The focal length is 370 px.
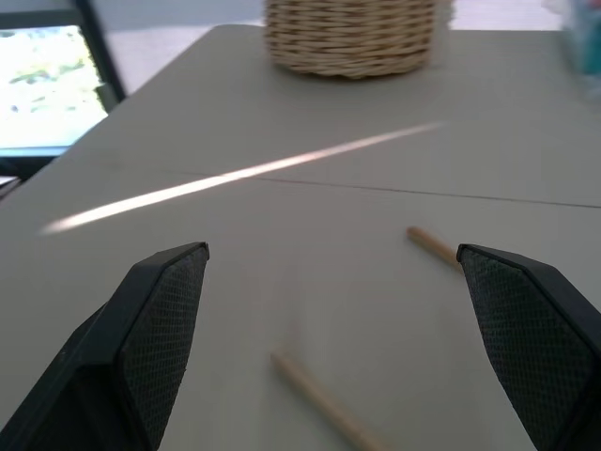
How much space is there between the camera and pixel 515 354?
0.075m

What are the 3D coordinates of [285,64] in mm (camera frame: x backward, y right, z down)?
(-431, -17, -192)

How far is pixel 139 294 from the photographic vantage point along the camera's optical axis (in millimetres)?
67

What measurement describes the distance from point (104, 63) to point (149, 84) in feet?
1.954

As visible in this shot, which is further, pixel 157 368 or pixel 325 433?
pixel 325 433

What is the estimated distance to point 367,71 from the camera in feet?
1.317

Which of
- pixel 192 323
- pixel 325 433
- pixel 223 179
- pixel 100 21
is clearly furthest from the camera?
pixel 100 21

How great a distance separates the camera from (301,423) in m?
0.144

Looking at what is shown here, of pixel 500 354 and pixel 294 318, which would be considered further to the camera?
pixel 294 318

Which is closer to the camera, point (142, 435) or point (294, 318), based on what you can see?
point (142, 435)

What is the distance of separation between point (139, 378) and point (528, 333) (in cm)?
7.3

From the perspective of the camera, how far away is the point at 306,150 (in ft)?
0.999

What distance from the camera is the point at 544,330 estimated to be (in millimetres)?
67

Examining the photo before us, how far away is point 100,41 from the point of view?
86.4 centimetres

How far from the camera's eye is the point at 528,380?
71mm

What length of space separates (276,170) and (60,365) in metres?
0.239

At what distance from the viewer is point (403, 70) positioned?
1.353 ft

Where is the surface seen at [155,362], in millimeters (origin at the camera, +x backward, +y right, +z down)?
(-68, -27, 25)

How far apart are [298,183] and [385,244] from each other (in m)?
0.086

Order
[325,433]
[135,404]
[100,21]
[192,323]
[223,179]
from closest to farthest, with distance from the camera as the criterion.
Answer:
[135,404] < [192,323] < [325,433] < [223,179] < [100,21]

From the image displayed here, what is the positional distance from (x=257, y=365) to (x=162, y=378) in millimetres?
97

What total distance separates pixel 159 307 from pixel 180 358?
16 mm

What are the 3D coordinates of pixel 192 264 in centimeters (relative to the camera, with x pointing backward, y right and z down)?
(-9.0, -2.7, 0.9)
